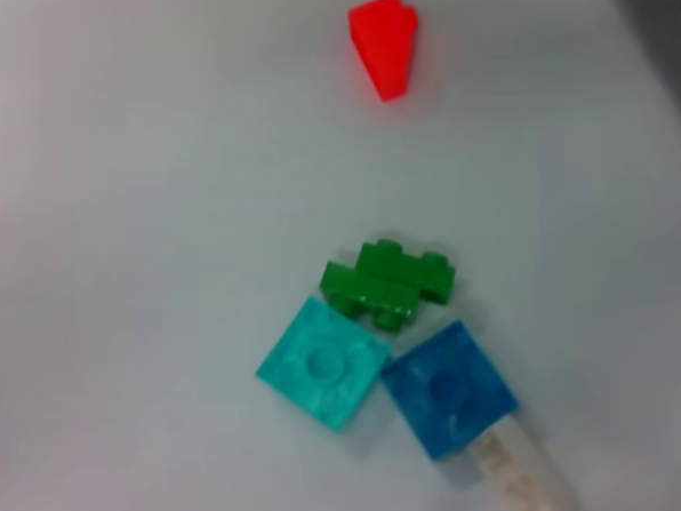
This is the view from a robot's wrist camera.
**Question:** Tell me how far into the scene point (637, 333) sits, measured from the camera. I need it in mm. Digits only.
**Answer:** 218

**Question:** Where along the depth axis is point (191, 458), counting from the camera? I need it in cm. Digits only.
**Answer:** 21.7

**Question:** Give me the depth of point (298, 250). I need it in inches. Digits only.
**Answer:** 9.3

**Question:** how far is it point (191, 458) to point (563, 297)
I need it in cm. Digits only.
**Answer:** 12.9

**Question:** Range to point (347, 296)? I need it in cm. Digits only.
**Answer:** 21.7

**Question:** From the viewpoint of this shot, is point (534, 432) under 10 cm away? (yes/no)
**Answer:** No.

